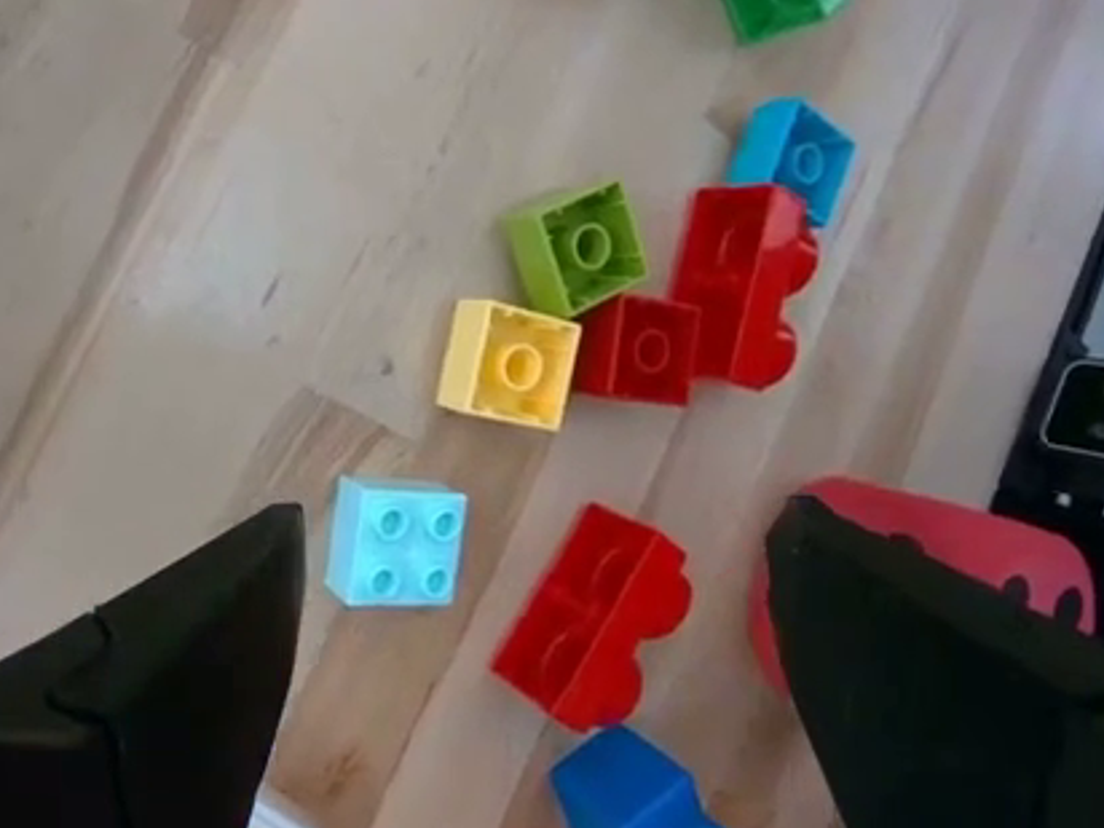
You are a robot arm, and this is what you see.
Input: In the picture, would the light-blue block at <397, 534> be moved right or left to get to the green block at <574, 242>?
Output: right
Input: Is the light-blue block at <397, 534> more than 2 inches wide?
Output: No.
Input: with the light-blue block at <397, 534> as reference, is the green block at <574, 242> up or down in the image
Output: up
Input: Which direction in the image, down or up, should the yellow studded block at <510, 344> be moved toward the light-blue block at <397, 534>?
Output: down
Input: Is the yellow studded block at <510, 344> under 2 inches across?
Output: Yes.
